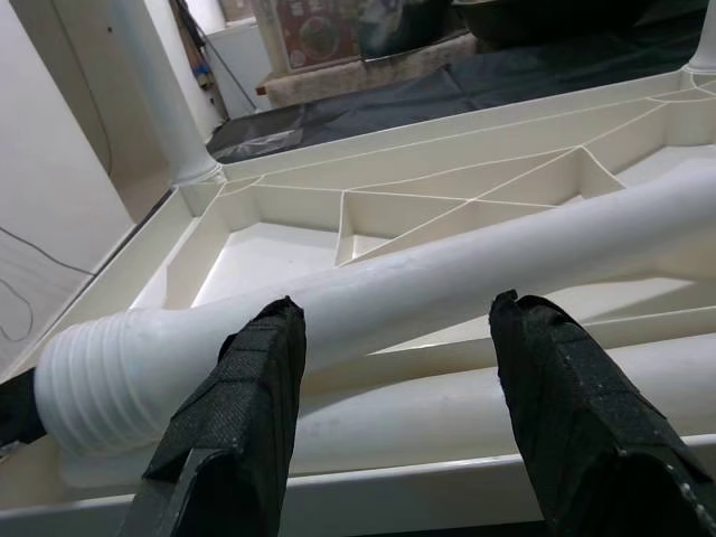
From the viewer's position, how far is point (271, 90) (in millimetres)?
1018

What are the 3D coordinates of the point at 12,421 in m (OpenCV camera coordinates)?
(-0.117, 0.053, 0.153)

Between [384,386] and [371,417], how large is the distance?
0.014 meters

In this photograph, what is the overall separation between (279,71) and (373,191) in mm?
863

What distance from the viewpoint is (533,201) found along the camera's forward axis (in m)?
0.273

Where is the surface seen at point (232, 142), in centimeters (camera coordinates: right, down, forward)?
(-17.6, -16.8, 62.6)

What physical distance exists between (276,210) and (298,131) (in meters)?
0.296

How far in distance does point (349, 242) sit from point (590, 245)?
0.160 m

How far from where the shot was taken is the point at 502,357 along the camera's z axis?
9.6 cm

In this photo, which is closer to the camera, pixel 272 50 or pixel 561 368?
pixel 561 368

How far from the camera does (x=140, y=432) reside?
15.7 centimetres

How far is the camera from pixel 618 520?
62mm

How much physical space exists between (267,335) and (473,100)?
1.896 ft

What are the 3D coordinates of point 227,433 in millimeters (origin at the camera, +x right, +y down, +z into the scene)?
(-18, 24, 63)

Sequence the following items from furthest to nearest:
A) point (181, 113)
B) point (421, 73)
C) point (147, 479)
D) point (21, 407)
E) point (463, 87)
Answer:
point (421, 73) > point (463, 87) > point (181, 113) > point (21, 407) > point (147, 479)

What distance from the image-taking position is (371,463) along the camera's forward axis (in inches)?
5.50

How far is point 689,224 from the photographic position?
0.163 meters

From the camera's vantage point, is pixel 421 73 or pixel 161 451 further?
pixel 421 73

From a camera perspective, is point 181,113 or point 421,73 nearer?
point 181,113

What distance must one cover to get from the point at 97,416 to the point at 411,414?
0.346 ft

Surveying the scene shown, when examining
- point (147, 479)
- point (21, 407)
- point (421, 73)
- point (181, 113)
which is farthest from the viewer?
point (421, 73)

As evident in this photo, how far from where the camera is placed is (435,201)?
269 mm

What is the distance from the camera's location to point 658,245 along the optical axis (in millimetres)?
164
